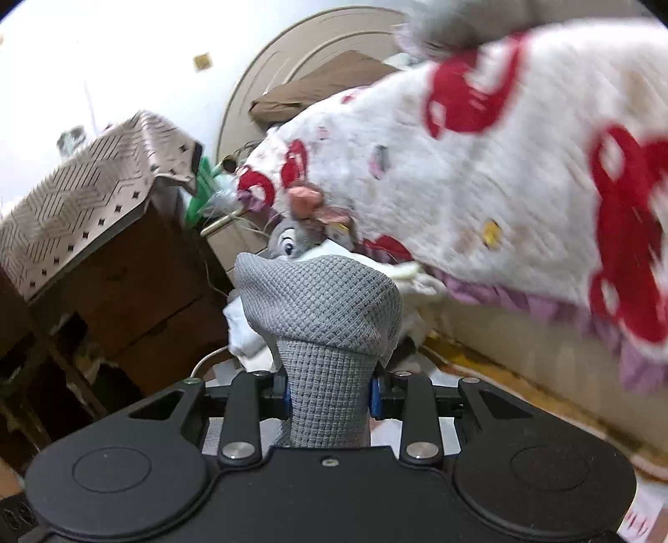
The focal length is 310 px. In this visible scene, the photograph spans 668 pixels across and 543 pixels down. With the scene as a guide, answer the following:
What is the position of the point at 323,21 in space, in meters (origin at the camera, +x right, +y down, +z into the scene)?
(-0.038, -1.270, 1.077)

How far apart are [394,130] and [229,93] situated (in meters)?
0.94

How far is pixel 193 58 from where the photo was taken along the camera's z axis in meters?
0.97

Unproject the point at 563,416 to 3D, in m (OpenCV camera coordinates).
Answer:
(0.412, 0.224, 0.406)

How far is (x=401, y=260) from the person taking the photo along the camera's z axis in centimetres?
66.5

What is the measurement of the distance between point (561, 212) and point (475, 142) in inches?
6.16

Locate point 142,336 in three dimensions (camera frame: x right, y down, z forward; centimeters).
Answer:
(-51.4, 12.6, 73.4)

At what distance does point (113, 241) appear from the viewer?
24.42 inches

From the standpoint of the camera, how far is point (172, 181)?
1.751 feet

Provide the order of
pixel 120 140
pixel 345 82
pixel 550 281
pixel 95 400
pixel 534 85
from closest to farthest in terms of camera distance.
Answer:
1. pixel 534 85
2. pixel 550 281
3. pixel 120 140
4. pixel 95 400
5. pixel 345 82

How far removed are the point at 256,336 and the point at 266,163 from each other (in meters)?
0.76

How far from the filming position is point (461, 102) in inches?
14.35

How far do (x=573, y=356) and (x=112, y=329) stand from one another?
101.9 cm

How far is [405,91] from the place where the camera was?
1.492 feet

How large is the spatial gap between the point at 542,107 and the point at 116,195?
0.77 meters

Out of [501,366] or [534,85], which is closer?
[534,85]

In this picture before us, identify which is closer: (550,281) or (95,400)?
(550,281)

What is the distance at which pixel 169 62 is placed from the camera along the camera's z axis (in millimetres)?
943

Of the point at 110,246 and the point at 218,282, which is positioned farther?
the point at 218,282

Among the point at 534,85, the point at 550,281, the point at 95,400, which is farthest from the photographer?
the point at 95,400

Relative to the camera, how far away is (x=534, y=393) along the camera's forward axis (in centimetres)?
47.5

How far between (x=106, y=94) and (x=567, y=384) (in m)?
1.76

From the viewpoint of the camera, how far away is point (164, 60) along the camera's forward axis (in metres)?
0.93
